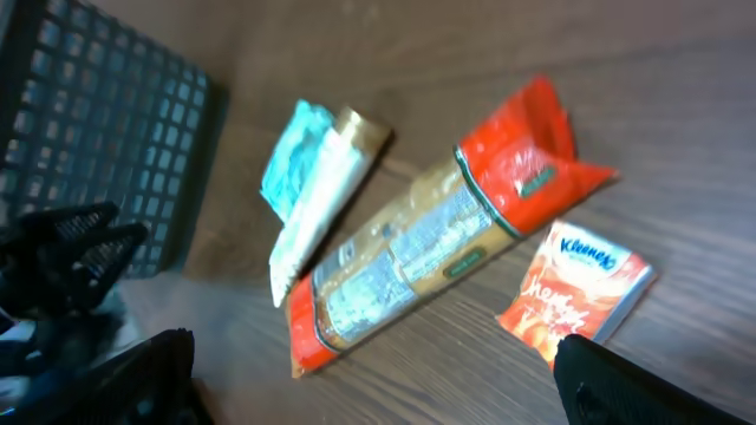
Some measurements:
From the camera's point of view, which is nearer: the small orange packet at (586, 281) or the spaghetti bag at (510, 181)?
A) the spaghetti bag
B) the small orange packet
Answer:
B
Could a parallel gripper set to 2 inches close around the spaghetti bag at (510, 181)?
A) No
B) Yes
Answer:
A
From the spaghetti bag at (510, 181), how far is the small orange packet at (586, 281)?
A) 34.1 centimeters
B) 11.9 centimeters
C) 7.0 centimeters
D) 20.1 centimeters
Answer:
C
